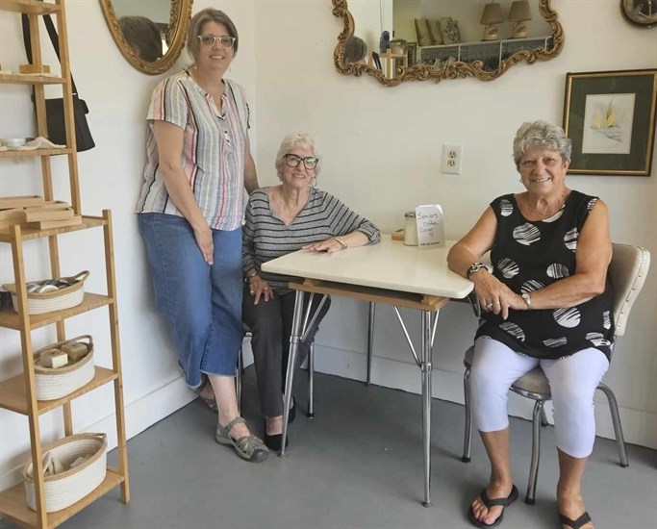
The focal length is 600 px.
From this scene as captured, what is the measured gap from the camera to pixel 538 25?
2162 mm

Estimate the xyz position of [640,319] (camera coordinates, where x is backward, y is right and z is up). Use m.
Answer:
(-2.19, 1.14, -0.20)

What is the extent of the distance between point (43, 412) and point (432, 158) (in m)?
1.68

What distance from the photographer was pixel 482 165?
2352mm

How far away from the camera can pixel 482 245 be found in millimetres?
1991

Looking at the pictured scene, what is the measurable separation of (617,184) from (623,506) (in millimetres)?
1088

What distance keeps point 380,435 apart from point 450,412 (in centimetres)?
36

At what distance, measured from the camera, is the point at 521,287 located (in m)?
1.90

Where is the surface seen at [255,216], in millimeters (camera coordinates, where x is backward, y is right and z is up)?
(-2293, -280, 182)

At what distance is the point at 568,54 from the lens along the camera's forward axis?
214 centimetres

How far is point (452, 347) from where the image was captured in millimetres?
2549

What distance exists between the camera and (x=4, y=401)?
1.62 meters

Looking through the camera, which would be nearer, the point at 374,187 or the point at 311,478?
the point at 311,478

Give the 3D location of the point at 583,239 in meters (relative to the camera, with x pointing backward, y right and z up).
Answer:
(-1.83, 0.78, 0.08)

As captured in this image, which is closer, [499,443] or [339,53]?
[499,443]

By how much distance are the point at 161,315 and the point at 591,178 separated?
171 centimetres

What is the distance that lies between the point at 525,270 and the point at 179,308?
1.20m

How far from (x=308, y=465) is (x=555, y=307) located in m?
1.01

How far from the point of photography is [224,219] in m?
2.20

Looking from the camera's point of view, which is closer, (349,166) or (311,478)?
(311,478)

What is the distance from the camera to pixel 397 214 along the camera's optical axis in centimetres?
257
